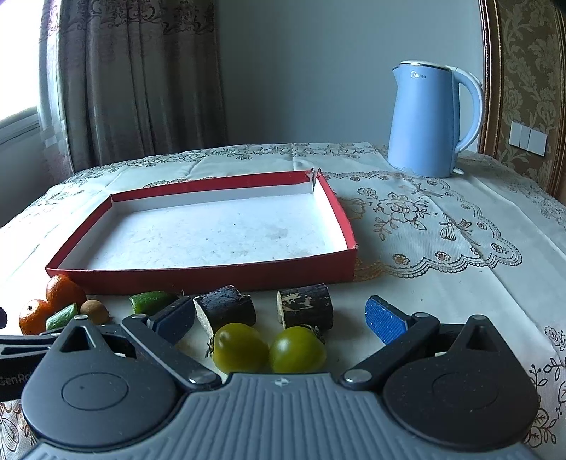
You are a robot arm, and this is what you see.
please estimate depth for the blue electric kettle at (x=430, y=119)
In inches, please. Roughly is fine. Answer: Around 16 in
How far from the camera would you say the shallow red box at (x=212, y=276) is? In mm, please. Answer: Around 200 mm
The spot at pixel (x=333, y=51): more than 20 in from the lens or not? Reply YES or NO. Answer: YES
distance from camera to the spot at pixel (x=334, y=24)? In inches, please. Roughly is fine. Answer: Around 35 in
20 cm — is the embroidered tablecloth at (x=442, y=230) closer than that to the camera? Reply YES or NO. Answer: NO
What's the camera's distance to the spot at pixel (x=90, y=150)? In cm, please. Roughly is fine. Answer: Around 70 cm
